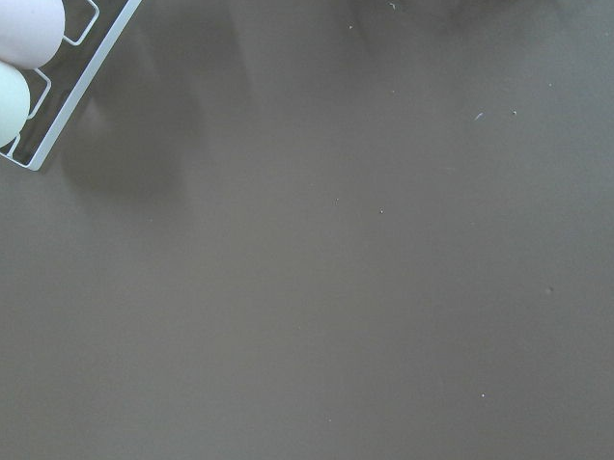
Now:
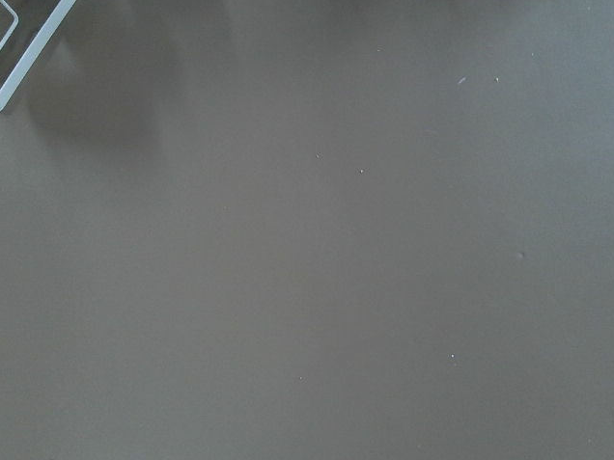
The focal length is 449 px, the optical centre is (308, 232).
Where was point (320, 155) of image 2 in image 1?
[339, 198]
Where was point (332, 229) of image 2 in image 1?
[354, 270]
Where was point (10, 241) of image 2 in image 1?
[49, 293]
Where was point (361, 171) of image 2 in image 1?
[381, 211]
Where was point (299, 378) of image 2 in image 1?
[328, 421]
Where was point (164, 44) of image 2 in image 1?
[186, 98]
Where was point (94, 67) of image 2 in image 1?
[121, 124]
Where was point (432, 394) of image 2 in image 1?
[463, 436]
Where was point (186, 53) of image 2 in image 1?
[207, 105]
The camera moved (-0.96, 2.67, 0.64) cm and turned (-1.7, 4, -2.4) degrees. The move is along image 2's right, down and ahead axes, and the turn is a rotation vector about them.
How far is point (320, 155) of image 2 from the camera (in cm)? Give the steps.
Match in image 1: (339, 198)
Lens distortion: small
Without the rotation = (339, 198) rotated by (1.7, -4, 2.4) degrees = (309, 185)
Shift in y = 185 - 155 = 30 px
Pixels from centre = 185 - 232 = -47 px
Depth = (focal length * move down - pixels from centre * move ahead) / shift = (449 * 2.67 - (-47) * 0.64) / 30 = (1198.83 - (-30.08)) / 30 = 1228.91 / 30 = 41.0 cm
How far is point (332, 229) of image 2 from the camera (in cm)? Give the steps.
Match in image 1: (354, 270)
Lens distortion: small
Without the rotation = (354, 270) rotated by (1.7, -4, 2.4) degrees = (321, 258)
Shift in y = 258 - 229 = 29 px
Pixels from centre = 258 - 232 = 26 px
Depth = (focal length * move down - pixels from centre * move ahead) / shift = (449 * 2.67 - 26 * 0.64) / 29 = (1198.83 - 16.64) / 29 = 1182.19 / 29 = 40.8 cm
